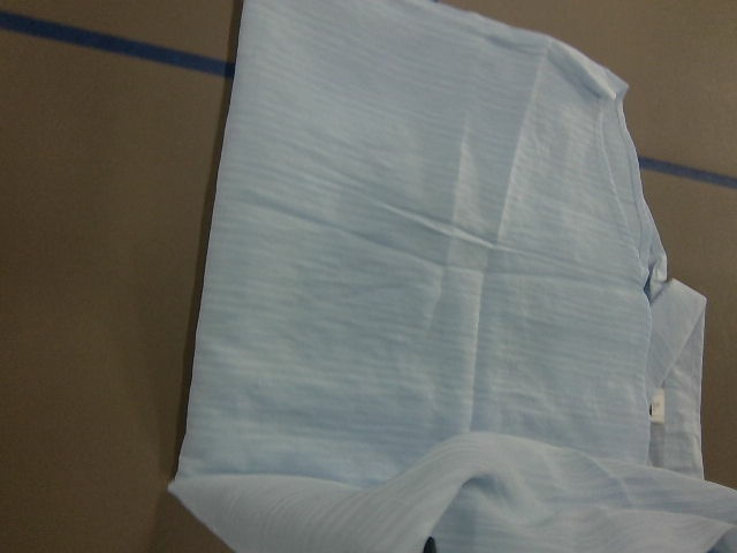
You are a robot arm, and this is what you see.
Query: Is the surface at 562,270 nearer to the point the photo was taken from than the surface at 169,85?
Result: no
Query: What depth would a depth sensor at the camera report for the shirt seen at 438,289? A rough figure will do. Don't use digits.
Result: thirty-six centimetres
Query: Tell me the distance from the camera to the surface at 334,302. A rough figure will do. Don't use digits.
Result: thirty-three centimetres
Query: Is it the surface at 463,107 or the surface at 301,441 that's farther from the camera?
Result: the surface at 463,107
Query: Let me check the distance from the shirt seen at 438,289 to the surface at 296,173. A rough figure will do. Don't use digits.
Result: twelve centimetres
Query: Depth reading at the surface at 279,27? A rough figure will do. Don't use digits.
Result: thirty-four centimetres
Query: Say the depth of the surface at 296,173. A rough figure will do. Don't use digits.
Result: thirty-three centimetres
